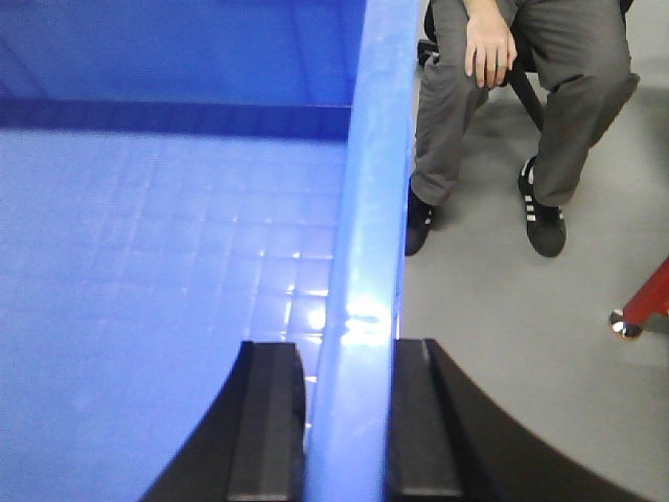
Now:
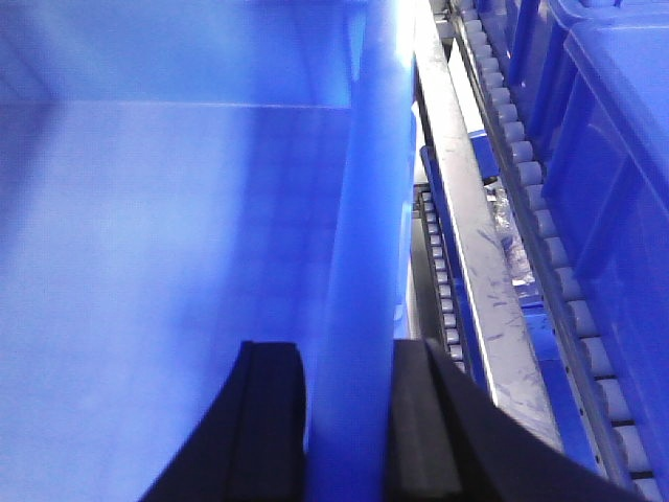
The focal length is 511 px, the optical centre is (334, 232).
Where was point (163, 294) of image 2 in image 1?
[58, 151]
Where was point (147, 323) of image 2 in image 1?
[49, 174]
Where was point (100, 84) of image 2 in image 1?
out of view
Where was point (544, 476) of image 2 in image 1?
on the gripper
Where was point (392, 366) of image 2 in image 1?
on the gripper
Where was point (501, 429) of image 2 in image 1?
on the gripper
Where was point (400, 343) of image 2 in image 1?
on the gripper
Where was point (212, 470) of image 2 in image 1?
on the gripper
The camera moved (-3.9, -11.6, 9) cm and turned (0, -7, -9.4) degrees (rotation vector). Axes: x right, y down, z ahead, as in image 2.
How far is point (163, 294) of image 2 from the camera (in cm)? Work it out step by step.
In image 1: (58, 151)
Lens distortion: small
Corrected for the turn = (58, 151) rotated by (0, 7, 9.4) degrees = (149, 119)
Disparity in y = 119 - 294 = -175 px
Pixels from centre = 119 - 232 = -113 px
Depth = (focal length * move down - pixels from centre * move ahead) / disparity = (511 * (-11.6) - (-113) * 9) / (-175) = (-5927.6 - (-1017)) / (-175) = -4910.6 / (-175) = 28.1 cm
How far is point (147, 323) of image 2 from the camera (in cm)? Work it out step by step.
In image 1: (49, 174)
Lens distortion: small
Corrected for the turn = (49, 174) rotated by (0, 7, 9.4) degrees = (138, 139)
Disparity in y = 139 - 323 = -184 px
Pixels from centre = 139 - 232 = -93 px
Depth = (focal length * move down - pixels from centre * move ahead) / disparity = (511 * (-11.6) - (-93) * 9) / (-184) = (-5927.6 - (-837)) / (-184) = -5090.6 / (-184) = 27.7 cm
